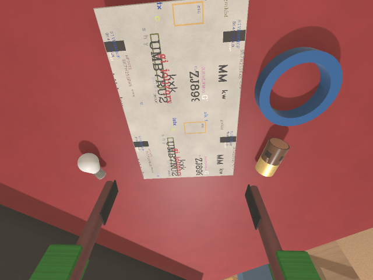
Q1. Can you measure the battery at column 271, row 156 to the bulb at column 91, row 165?
A) 172 mm B) 534 mm C) 303 mm
A1. C

Q2. Which one is more distant from the lens: the battery at column 271, row 156 or the box at column 179, row 82?
A) the box B) the battery
A2. B

Q3. Distance of the bulb at column 91, row 165 from the lens?
A) 324 mm B) 47 mm C) 89 mm D) 170 mm
A3. A

Q4. The surface at column 175, row 223 is less than 1000 mm from camera, true?
A) Yes B) No
A4. A

